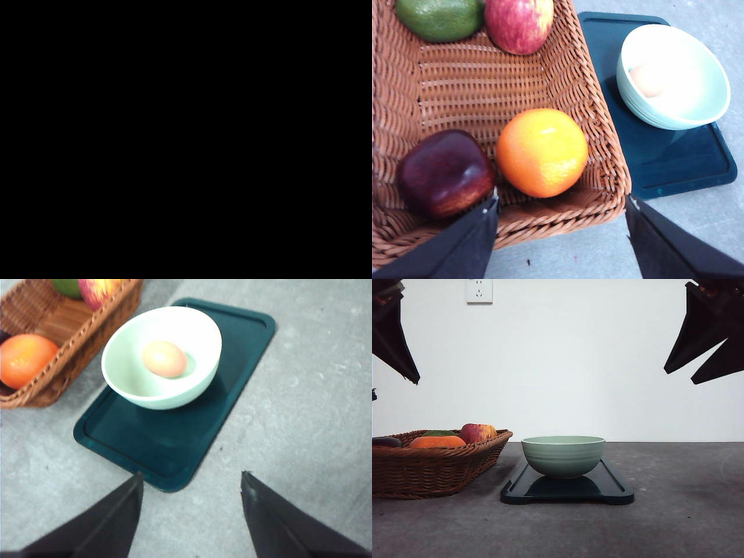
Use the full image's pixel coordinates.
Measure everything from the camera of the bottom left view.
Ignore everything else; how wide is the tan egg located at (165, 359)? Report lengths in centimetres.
5.6 cm.
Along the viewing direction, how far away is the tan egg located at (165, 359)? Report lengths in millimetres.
304 mm.
